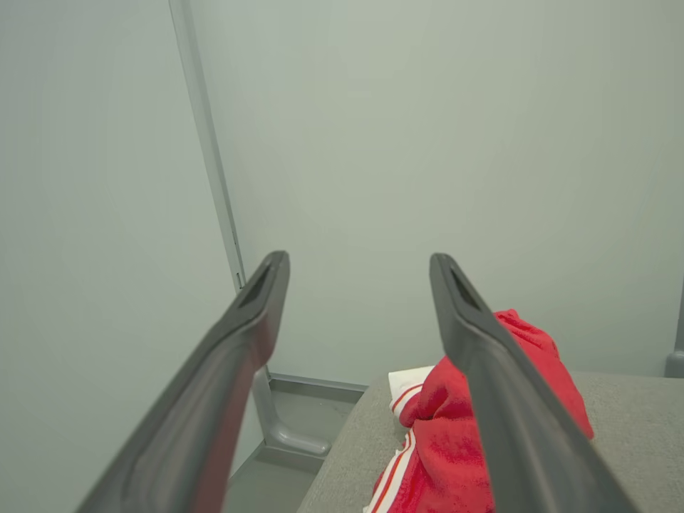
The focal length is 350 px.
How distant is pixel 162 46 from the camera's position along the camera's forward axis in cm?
53.5

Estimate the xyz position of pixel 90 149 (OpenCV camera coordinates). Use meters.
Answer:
(-0.332, -0.142, 0.452)

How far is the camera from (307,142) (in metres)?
0.760

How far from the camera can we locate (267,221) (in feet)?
2.824

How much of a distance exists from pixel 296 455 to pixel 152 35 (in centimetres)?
80.8

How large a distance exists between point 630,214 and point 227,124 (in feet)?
2.769

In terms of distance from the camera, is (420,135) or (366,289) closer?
(420,135)

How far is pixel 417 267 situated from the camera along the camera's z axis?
29.57 inches

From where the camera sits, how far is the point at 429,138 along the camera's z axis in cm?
66.5

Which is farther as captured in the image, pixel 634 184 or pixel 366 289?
pixel 366 289

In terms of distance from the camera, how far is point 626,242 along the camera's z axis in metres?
0.592

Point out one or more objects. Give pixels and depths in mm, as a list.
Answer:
- garment [452, 447]: 250 mm

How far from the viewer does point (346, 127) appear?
2.356 ft

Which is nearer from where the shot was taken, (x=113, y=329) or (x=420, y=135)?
(x=113, y=329)

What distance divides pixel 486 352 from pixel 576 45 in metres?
0.685

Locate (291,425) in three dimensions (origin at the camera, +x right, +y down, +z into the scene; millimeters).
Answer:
(-123, 417, 866)

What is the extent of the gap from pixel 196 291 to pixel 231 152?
38.8 cm

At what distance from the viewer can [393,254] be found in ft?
2.505
